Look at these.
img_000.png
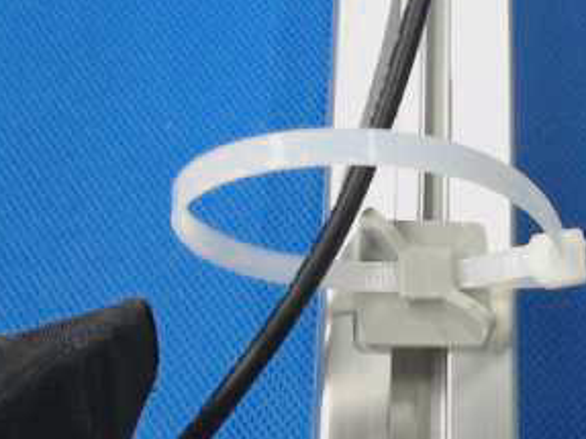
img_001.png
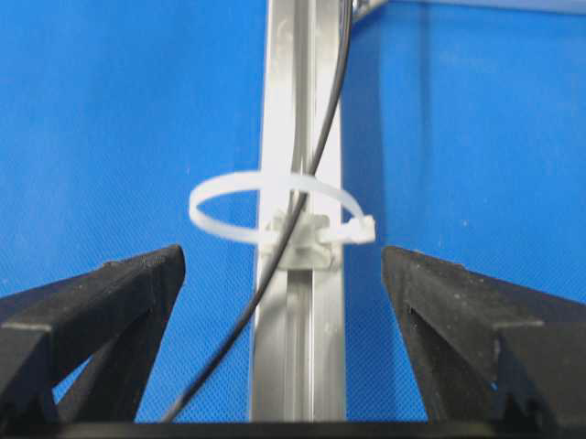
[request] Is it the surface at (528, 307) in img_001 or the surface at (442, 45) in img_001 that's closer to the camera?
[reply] The surface at (528, 307) in img_001
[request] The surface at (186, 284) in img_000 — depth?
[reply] 225 millimeters
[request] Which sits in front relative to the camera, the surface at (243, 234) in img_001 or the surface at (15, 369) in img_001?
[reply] The surface at (15, 369) in img_001
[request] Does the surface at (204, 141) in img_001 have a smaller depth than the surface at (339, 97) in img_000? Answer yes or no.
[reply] No
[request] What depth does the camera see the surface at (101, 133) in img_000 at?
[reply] 237 millimeters
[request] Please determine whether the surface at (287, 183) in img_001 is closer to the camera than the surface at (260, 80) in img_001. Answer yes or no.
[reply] Yes
